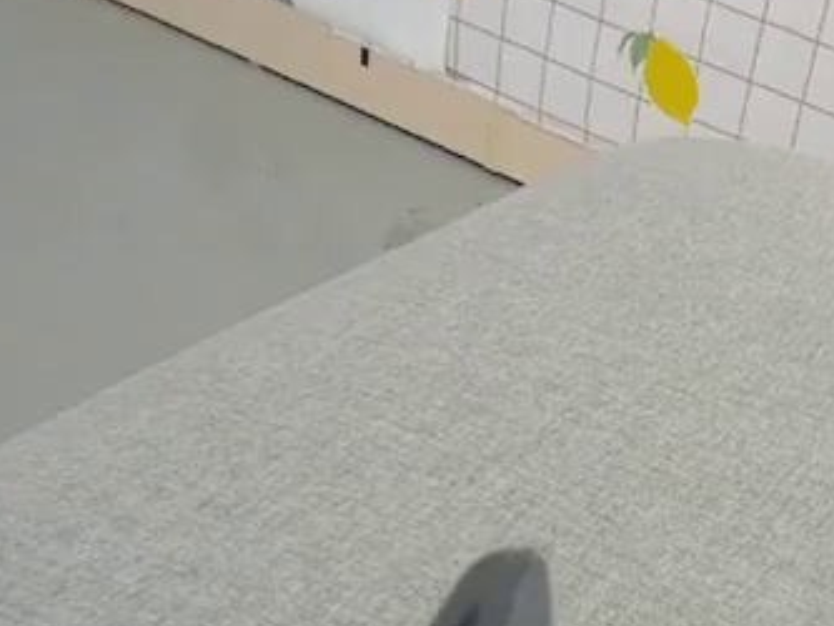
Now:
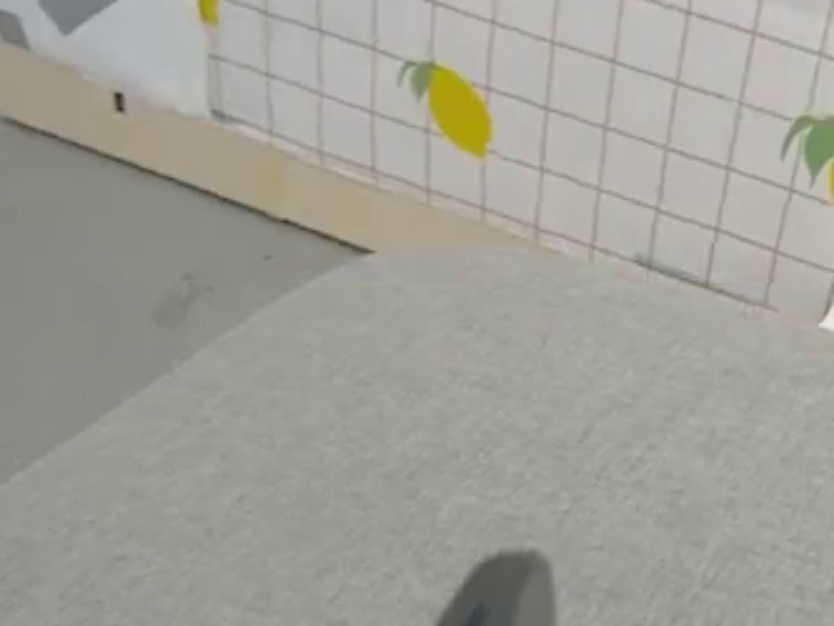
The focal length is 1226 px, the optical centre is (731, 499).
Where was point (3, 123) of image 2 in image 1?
[257, 71]
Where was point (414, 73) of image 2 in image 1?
[633, 44]
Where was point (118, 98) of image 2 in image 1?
[364, 53]
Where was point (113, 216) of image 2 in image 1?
[349, 156]
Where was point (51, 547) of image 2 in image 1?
[430, 289]
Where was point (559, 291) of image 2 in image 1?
[800, 174]
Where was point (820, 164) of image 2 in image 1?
out of view
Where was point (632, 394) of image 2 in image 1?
out of view
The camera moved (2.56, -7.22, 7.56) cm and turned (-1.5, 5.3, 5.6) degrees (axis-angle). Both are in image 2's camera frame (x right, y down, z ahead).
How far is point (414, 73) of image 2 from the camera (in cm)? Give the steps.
Match in image 1: (633, 44)
Lens distortion: small
Corrected for the turn = (633, 44) rotated by (1.5, -5.3, -5.6) degrees = (469, 18)
Disparity in x = 469 - 414 = 55 px
Pixels from centre = 469 - 731 = -262 px
Depth = (focal length · move right - pixels from centre · move ahead) / disparity = (1226 · 2.56 - (-262) · 7.56) / 55 = (3138.56 - (-1980.72)) / 55 = 5119.28 / 55 = 93.1 cm
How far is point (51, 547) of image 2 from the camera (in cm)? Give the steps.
Match in image 1: (430, 289)
Lens distortion: small
Corrected for the turn = (430, 289) rotated by (1.5, -5.3, -5.6) degrees = (283, 286)
Disparity in y = 286 - 547 = -261 px
Pixels from centre = 286 - 499 = -213 px
Depth = (focal length · move down - pixels from centre · move ahead) / disparity = (1226 · (-7.22) - (-213) · 7.56) / (-261) = (-8851.72 - (-1610.28)) / (-261) = -7241.44 / (-261) = 27.7 cm
